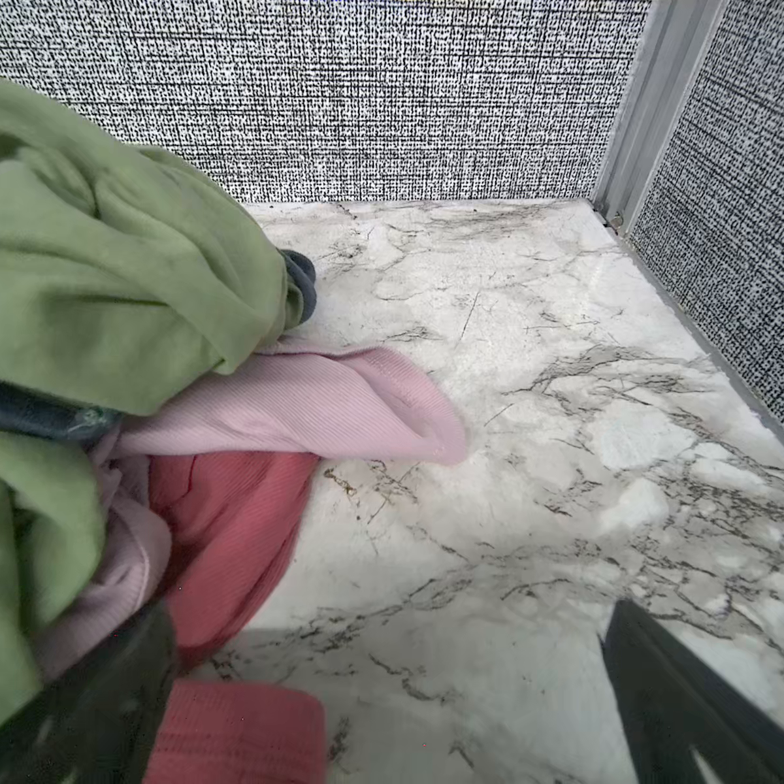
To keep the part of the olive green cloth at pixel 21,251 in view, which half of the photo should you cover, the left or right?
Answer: Right
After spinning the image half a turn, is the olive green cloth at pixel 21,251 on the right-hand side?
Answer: Yes
